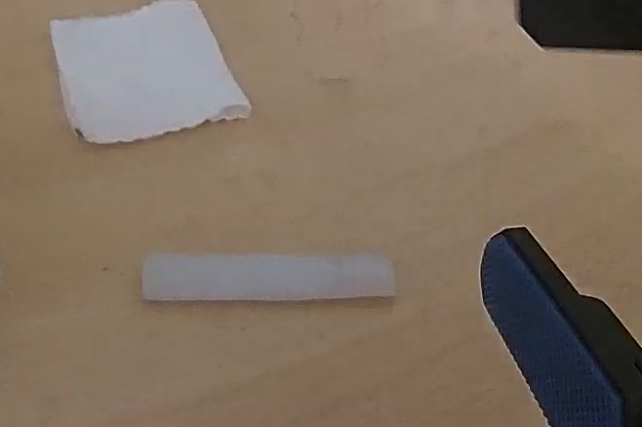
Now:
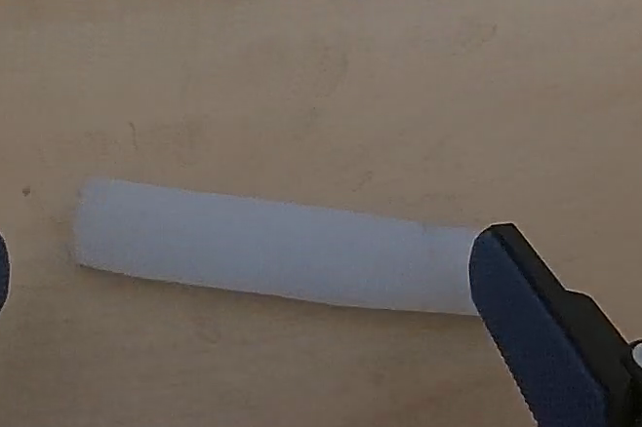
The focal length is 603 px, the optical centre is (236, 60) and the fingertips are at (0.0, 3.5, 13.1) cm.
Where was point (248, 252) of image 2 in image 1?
[238, 280]
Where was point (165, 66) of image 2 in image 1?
[172, 193]
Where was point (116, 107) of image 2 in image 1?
[149, 218]
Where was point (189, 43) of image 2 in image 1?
[183, 178]
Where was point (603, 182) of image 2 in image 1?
[455, 220]
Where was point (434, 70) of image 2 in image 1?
[333, 174]
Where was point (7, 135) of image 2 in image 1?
[87, 241]
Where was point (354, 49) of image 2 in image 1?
[282, 169]
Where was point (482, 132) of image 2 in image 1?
[369, 203]
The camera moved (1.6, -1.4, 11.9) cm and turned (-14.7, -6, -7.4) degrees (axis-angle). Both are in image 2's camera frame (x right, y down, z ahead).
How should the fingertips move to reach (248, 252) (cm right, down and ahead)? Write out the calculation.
Same point in image 1: (238, 280)
Lens distortion: too large to triangulate
Estimated depth: about 13.0 cm
Right of the camera: about 0.3 cm
Down from the camera: about 4.3 cm
From the fingertips = (right, down, depth) - fingertips = (0.3, 4.3, 13.0) - (0.0, 3.5, 13.1) = (0.3, 0.8, -0.1) cm
Between the fingers? yes
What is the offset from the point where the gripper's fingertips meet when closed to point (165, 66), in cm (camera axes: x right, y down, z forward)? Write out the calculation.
Same point in image 1: (172, 193)
Lens distortion: small
Corrected for the turn = (172, 193) rotated by (14.7, 6, 7.4) degrees = (230, 31)
Disparity in x = 230 - 165 = 65 px
Pixels from centre = 230 - 236 = -6 px
Depth = (focal length * move right - pixels from centre * move ahead) / disparity = (603 * 1.6 - (-6) * 11.9) / 65 = (964.8 - (-71.4)) / 65 = 1036.2 / 65 = 15.9 cm
Right of the camera = (x - centre x) * depth / focal length = (165 - 236) * 15.9 / 603 = -1.9 cm
Down from the camera = (y - centre y) * depth / focal length = (66 - 60) * 15.9 / 603 = 0.2 cm
From the fingertips = (right, down, depth) - fingertips = (-1.9, 0.2, 15.9) - (0.0, 3.5, 13.1) = (-1.9, -3.3, 2.8) cm
Between the fingers? no
